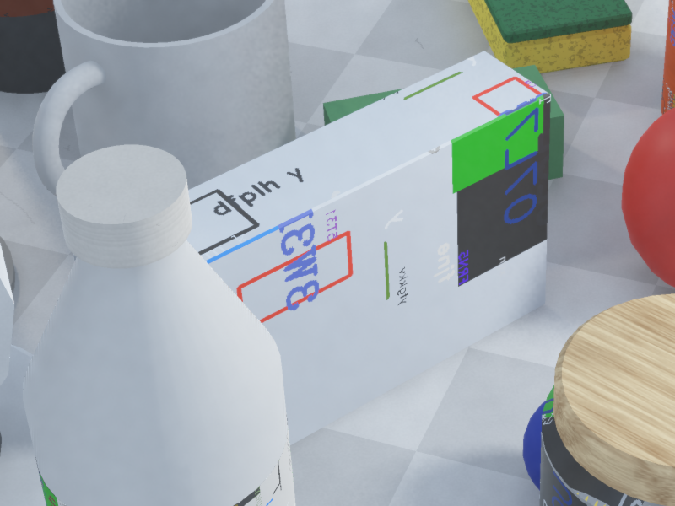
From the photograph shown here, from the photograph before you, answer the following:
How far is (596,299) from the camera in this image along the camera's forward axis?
0.685 metres

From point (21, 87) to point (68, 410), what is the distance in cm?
39.4

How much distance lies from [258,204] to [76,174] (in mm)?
163

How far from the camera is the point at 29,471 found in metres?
0.584

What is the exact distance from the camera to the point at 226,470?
0.444 meters

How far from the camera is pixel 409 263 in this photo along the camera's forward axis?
0.623 m

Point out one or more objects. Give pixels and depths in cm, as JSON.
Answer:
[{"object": "box", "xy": [387, 234], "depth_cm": 60.8}]

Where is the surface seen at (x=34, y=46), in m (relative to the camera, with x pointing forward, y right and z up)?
(0.794, -0.131, 0.089)

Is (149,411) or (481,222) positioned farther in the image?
(481,222)

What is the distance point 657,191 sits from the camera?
25.44 inches

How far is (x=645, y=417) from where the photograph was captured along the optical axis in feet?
1.602

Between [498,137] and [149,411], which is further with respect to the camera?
[498,137]

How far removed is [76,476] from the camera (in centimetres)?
44.3

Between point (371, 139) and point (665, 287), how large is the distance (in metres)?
0.147

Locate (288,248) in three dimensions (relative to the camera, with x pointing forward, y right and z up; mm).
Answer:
(582, -15, 1)

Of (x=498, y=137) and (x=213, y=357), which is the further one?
(x=498, y=137)

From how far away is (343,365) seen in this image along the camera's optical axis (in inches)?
24.77

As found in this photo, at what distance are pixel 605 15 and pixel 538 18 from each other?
0.029m
